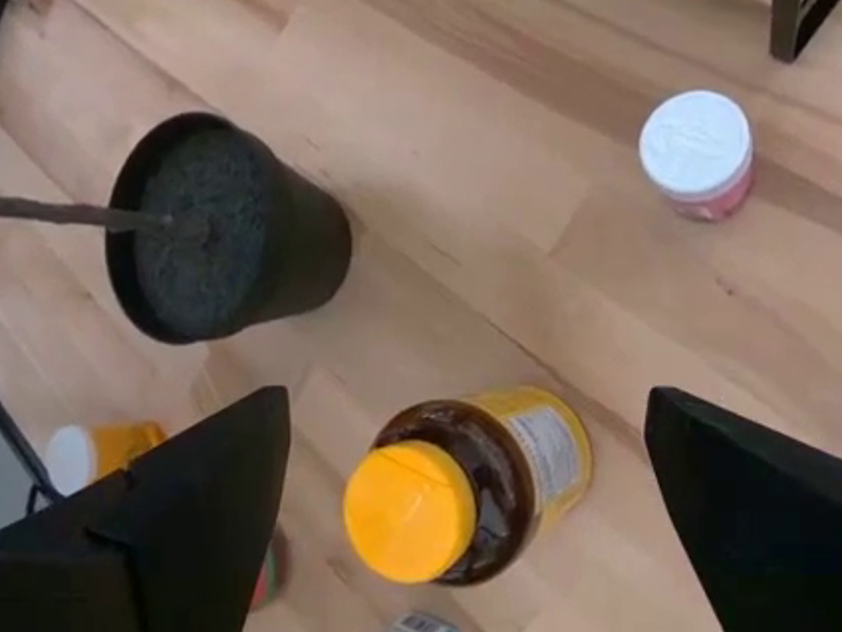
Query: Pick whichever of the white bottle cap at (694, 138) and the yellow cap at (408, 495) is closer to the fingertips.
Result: the yellow cap
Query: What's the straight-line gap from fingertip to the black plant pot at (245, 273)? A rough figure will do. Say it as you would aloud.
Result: twenty-four centimetres
